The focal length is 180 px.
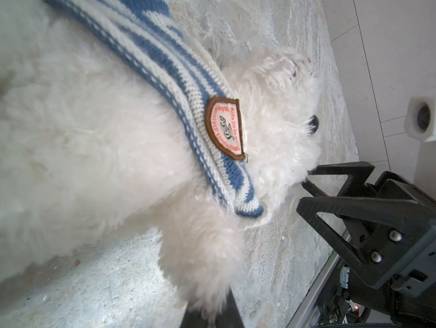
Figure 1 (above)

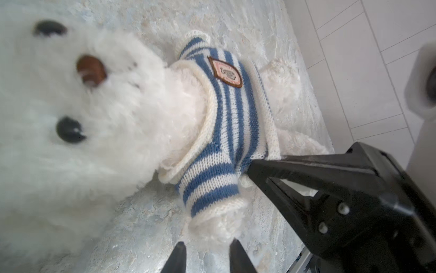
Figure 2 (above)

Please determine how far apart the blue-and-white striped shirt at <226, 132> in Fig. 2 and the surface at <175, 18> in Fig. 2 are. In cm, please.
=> around 21.9 centimeters
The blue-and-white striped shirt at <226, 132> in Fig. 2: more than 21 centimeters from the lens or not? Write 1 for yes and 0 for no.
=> 0
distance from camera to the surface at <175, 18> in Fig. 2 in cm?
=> around 27.2 centimeters
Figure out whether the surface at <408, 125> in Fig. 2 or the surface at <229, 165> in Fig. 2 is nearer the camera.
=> the surface at <229, 165> in Fig. 2
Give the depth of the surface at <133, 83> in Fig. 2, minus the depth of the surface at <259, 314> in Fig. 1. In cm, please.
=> -12.4 centimeters
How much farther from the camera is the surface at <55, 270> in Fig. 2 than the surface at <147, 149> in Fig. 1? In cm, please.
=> 3.9 centimeters
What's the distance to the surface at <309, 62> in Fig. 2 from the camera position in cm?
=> around 67.6 centimeters
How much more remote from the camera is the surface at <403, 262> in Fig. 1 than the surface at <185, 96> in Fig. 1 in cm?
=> around 4.4 centimeters
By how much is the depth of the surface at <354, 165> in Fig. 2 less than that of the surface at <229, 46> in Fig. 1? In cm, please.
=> 13.3 centimeters
